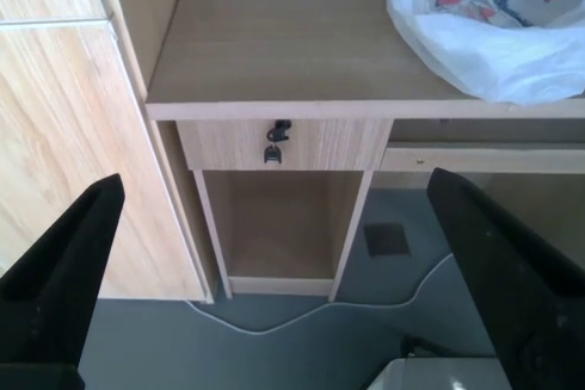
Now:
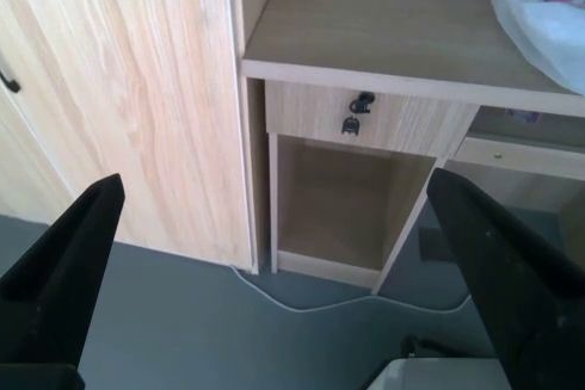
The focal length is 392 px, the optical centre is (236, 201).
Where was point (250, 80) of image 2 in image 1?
[159, 123]
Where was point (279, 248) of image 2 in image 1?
[230, 275]
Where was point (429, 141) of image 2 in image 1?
[352, 156]
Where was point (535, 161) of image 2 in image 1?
[455, 161]
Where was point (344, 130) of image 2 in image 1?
[267, 159]
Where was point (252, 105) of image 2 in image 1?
[168, 146]
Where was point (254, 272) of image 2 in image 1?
[209, 301]
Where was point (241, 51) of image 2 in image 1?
[143, 95]
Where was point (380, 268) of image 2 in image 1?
[333, 276]
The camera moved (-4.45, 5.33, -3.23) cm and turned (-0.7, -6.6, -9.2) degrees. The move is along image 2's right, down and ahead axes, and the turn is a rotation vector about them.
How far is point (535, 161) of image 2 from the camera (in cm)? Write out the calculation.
In image 1: (455, 161)
Lens distortion: small
Without the rotation = (455, 161) rotated by (0.7, 6.6, 9.2) degrees = (523, 195)
Shift in y = 195 - 161 = 34 px
Pixels from centre = 195 - 201 = -6 px
Depth = (focal length * move down - pixels from centre * move ahead) / shift = (392 * 5.33 - (-6) * (-3.23)) / 34 = (2089.36 - 19.38) / 34 = 2069.98 / 34 = 60.9 cm
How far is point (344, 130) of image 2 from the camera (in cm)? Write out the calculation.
In image 1: (267, 159)
Lens distortion: small
Without the rotation = (267, 159) rotated by (0.7, 6.6, 9.2) degrees = (320, 163)
Shift in y = 163 - 130 = 33 px
Pixels from centre = 163 - 201 = -38 px
Depth = (focal length * move down - pixels from centre * move ahead) / shift = (392 * 5.33 - (-38) * (-3.23)) / 33 = (2089.36 - 122.74) / 33 = 1966.62 / 33 = 59.6 cm
